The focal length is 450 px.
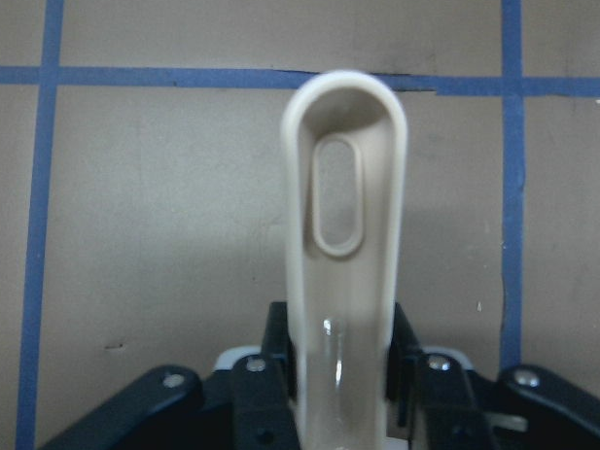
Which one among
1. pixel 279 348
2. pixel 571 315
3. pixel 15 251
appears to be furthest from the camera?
pixel 15 251

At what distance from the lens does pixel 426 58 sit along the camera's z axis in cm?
23.2

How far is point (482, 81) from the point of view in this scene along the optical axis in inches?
9.00

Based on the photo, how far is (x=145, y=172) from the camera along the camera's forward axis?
0.237m

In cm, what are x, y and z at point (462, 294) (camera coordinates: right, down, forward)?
(7.9, 3.4, 21.9)

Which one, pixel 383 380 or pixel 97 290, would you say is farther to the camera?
pixel 97 290

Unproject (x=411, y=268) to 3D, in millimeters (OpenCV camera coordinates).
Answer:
(55, 22, 222)

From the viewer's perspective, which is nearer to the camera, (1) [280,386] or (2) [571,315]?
(1) [280,386]

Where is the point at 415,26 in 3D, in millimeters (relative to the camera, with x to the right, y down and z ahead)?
(60, -104, 234)

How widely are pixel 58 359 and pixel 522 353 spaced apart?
23.1cm

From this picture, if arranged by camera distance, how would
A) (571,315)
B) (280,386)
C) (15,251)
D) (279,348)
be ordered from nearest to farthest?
(280,386) → (279,348) → (571,315) → (15,251)

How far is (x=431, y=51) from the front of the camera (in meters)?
0.232

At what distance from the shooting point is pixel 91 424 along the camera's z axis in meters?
0.087

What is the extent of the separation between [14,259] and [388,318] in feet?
0.670

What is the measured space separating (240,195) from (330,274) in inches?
3.84

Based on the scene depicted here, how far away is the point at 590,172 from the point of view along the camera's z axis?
22.0 centimetres

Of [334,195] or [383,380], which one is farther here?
[334,195]

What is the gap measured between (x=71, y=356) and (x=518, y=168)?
24.5 centimetres

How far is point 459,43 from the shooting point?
0.761 feet

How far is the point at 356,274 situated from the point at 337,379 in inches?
1.46

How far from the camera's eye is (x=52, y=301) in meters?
0.234

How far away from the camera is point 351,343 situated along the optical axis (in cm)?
15.0

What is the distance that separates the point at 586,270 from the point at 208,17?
0.233 m
